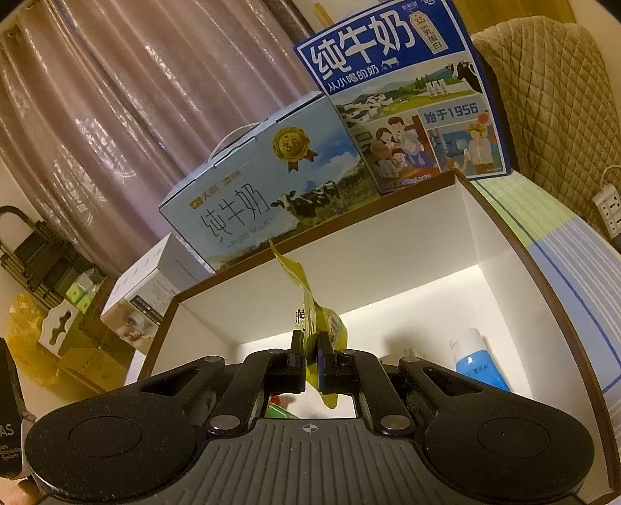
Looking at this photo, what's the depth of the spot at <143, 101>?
I'd say 99.6 centimetres.
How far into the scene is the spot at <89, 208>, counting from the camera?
That's 128.8 centimetres.
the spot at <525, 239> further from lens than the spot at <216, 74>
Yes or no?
No
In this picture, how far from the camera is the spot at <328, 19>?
It's roughly 56.1 centimetres from the lens.
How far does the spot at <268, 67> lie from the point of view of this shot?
I'd estimate 99.0 centimetres.
